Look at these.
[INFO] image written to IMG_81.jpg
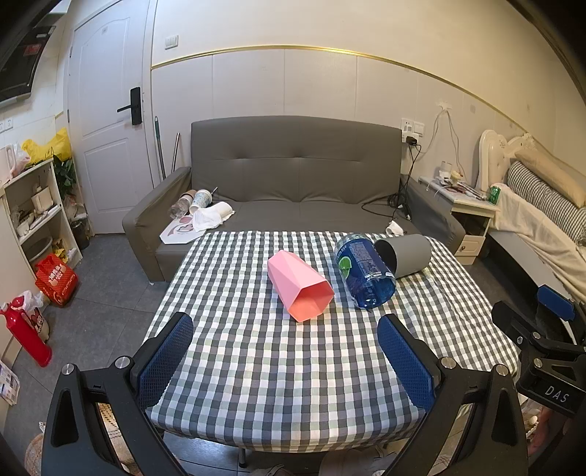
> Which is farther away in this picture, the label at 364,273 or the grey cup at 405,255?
the grey cup
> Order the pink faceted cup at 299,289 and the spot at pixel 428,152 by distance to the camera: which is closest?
the pink faceted cup at 299,289
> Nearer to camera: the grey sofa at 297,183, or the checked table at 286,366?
the checked table
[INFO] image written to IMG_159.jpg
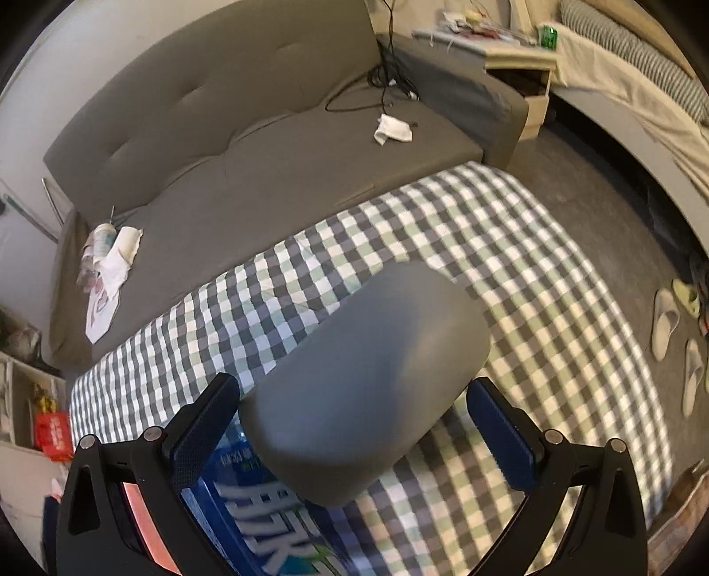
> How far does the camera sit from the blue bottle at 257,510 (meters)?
0.084 metres
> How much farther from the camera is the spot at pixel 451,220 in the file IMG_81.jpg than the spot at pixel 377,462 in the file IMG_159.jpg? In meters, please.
0.668 metres
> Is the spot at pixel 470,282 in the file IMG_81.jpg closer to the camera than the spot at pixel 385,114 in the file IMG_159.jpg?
yes
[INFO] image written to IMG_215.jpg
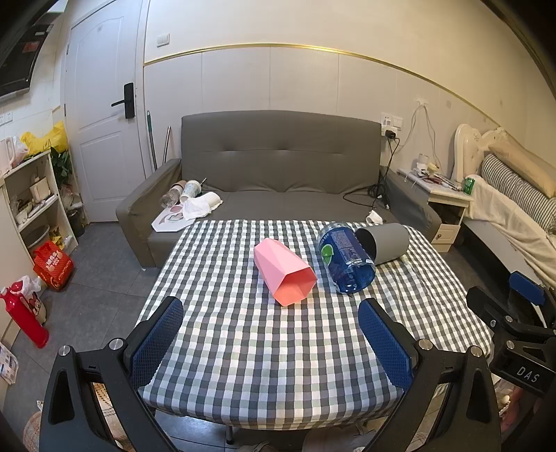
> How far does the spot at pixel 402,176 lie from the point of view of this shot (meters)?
1.189 metres
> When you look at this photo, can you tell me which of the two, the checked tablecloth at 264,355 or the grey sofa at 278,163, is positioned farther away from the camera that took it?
the grey sofa
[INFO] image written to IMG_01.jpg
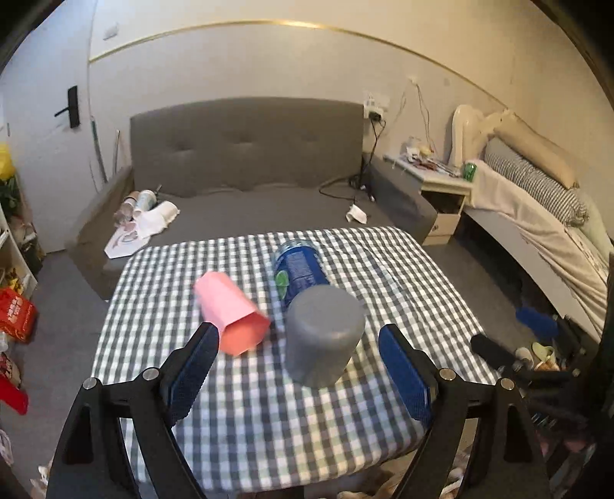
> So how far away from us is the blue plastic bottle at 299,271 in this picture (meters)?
0.284 metres
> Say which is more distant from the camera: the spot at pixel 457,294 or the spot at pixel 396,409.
the spot at pixel 457,294
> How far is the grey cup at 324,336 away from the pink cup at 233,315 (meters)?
0.102 metres
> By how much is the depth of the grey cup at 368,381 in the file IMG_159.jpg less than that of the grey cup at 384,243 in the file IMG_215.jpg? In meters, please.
0.236 metres
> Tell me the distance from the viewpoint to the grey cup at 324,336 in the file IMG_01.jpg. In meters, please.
0.176 metres
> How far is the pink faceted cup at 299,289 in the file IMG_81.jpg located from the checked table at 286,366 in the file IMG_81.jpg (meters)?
0.092 metres
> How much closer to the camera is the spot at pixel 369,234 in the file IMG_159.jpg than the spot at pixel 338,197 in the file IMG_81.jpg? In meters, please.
0.966 metres
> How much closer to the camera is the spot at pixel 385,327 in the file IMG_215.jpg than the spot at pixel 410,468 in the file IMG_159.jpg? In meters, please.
0.050 metres
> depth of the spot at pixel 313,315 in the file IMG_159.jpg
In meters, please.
0.175 metres
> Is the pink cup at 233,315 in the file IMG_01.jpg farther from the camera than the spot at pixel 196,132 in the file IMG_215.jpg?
no
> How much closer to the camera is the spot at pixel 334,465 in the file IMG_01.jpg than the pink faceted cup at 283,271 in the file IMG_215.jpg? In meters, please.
0.101 metres
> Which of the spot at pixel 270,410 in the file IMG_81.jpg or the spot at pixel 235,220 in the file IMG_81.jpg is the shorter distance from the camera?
the spot at pixel 270,410 in the file IMG_81.jpg
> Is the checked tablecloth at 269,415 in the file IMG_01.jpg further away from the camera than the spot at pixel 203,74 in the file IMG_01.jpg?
no
